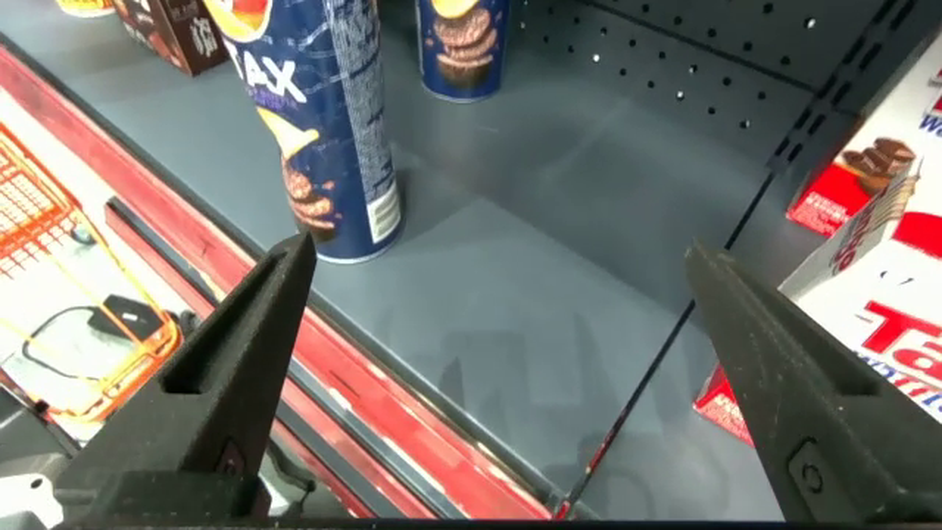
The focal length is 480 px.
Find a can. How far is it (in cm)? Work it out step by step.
Location: (462, 24)
Opposite edges: (420, 50), (504, 50)
Apparent span = 504 - 420 = 84 px
Actual span ≈ 6.4 cm
Distance from the camera = focal length * actual span / apparent span = 480 * 6.4 / 84 = 36.6 cm
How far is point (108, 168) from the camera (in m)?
0.359
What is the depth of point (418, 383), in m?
0.248
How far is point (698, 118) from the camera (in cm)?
36.9
